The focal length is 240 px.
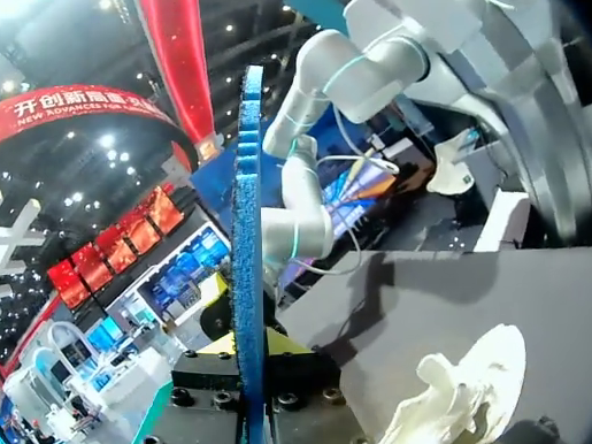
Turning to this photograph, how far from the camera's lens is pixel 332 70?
36.5 cm

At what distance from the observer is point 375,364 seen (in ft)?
1.32

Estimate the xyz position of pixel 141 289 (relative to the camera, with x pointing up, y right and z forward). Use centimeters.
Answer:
(-179.6, -417.4, 549.6)

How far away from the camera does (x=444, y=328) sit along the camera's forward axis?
0.35 m

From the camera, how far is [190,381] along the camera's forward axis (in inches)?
2.48

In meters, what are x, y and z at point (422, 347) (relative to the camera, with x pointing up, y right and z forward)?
(-0.218, 0.236, 0.354)

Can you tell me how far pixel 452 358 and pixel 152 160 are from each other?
695.9 cm

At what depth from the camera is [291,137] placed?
0.63 metres

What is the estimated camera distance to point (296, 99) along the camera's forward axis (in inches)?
19.47

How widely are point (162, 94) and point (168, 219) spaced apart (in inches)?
132.89

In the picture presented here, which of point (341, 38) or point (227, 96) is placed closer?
point (341, 38)

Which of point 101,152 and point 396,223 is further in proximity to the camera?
point 101,152

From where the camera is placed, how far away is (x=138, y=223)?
580.7cm

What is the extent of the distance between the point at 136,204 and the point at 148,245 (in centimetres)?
131.4

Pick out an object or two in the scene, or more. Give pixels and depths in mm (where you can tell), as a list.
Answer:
- sneaker [460,403]
- insole [247,229]: 71 mm

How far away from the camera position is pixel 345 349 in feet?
1.67

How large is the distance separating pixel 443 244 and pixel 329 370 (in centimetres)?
218.3

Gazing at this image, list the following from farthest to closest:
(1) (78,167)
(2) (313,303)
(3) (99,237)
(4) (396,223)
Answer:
(3) (99,237) > (1) (78,167) > (4) (396,223) > (2) (313,303)
